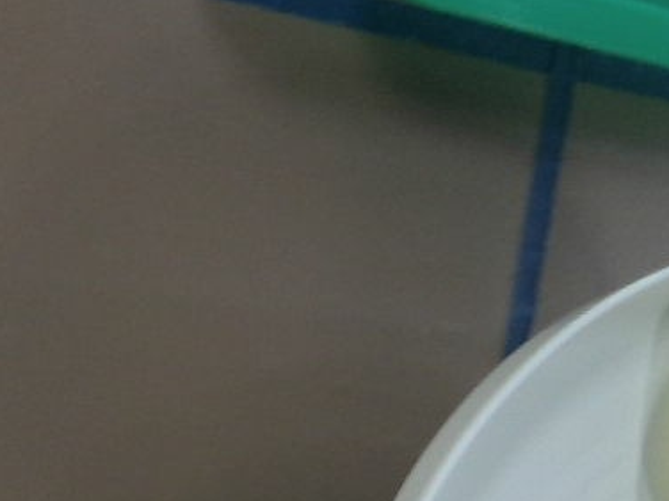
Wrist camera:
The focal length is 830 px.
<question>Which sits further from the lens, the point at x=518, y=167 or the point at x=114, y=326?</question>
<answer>The point at x=518, y=167</answer>
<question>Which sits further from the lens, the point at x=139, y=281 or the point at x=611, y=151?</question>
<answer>The point at x=611, y=151</answer>
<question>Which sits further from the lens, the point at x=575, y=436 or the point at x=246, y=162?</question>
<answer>The point at x=246, y=162</answer>
